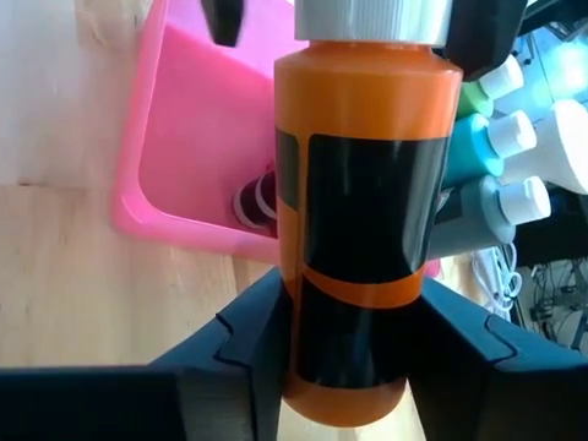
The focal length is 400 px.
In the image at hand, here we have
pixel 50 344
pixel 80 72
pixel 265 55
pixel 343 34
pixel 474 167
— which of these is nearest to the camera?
pixel 343 34

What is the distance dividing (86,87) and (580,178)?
1.297 feet

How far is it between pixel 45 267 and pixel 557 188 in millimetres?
2867

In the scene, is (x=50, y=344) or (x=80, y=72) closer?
(x=50, y=344)

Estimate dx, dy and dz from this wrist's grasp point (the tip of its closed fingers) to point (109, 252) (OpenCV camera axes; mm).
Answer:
(-121, 1, 124)

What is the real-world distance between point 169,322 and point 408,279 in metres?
0.200

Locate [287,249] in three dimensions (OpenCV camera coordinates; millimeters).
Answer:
(-1, 6, 78)

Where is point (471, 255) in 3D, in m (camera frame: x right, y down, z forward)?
(0.230, 0.045, 0.507)

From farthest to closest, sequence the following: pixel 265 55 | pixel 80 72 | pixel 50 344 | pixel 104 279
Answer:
pixel 265 55, pixel 80 72, pixel 104 279, pixel 50 344

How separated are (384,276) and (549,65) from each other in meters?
5.145

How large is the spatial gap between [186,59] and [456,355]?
296 mm

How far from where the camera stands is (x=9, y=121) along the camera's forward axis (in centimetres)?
21.7

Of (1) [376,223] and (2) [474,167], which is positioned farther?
(2) [474,167]

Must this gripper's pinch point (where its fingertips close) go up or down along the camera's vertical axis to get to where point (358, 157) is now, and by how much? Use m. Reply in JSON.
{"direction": "up", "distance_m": 0.028}

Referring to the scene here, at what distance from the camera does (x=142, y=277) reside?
0.789ft

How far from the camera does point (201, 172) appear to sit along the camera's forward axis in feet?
0.936

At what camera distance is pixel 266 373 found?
0.071m

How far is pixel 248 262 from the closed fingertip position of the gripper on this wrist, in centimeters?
18.8

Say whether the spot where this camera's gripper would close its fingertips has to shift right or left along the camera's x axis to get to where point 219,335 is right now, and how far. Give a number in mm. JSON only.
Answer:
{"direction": "left", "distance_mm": 28}

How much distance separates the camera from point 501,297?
47.0cm

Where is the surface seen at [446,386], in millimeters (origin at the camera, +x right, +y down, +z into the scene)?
(28, 31, 72)

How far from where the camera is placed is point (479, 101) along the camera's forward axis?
0.949ft

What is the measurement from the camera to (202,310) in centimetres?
25.9

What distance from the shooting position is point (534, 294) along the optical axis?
9.077 ft

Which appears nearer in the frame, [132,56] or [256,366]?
[256,366]

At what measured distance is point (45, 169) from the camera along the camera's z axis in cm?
22.3

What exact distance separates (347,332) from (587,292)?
3341 mm
